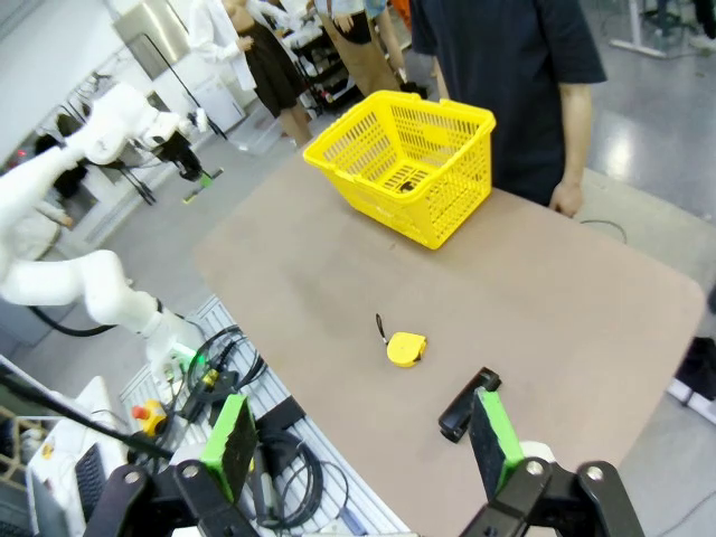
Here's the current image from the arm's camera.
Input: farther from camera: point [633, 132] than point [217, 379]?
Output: Yes
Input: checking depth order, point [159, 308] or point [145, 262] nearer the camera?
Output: point [159, 308]
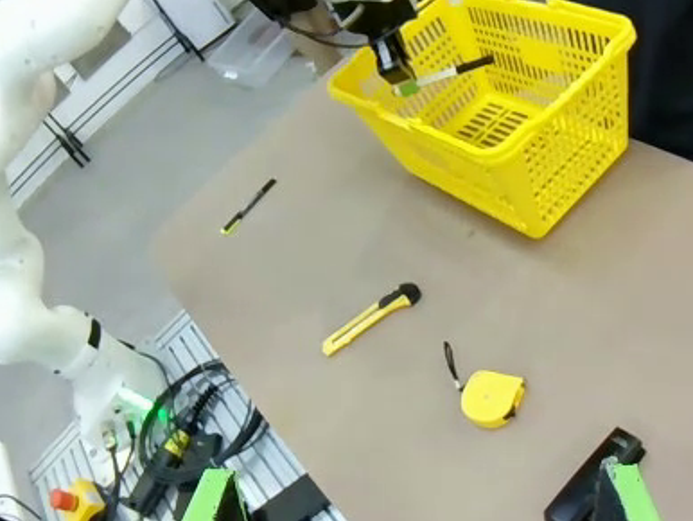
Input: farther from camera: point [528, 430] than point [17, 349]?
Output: No
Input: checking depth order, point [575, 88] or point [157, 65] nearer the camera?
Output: point [575, 88]
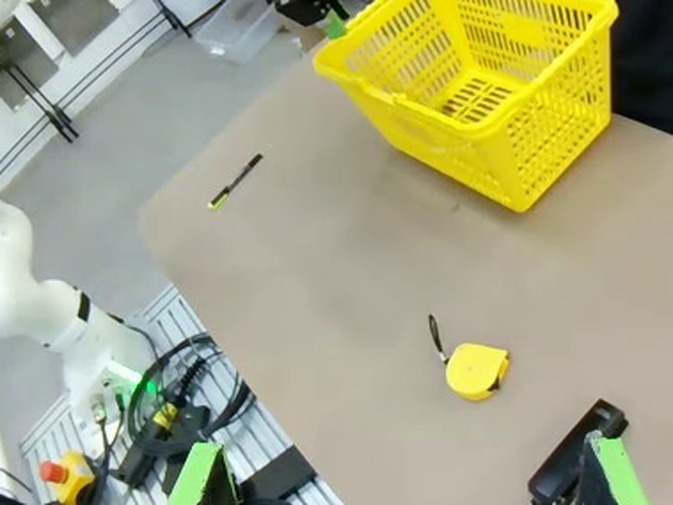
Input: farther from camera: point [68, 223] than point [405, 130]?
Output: Yes
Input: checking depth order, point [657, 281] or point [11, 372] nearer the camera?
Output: point [657, 281]
